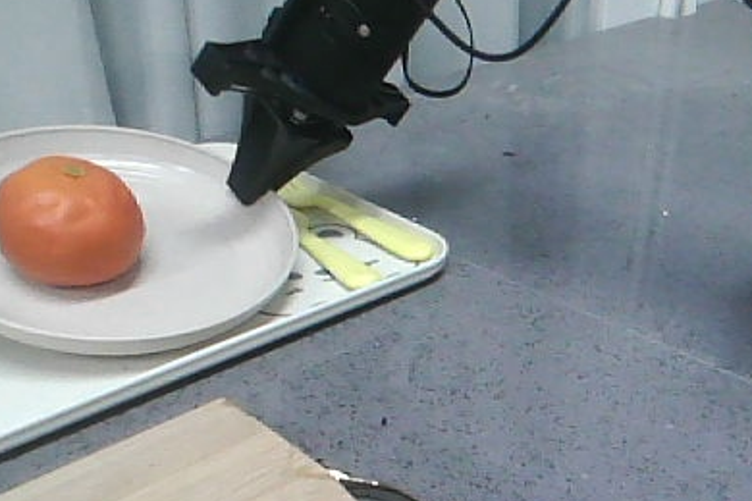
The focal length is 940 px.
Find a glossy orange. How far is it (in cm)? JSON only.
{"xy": [64, 214], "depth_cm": 48.5}
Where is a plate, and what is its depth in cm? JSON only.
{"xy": [218, 257], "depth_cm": 56.3}
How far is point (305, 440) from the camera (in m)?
0.436
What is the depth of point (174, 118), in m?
0.746
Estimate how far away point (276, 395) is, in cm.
46.5
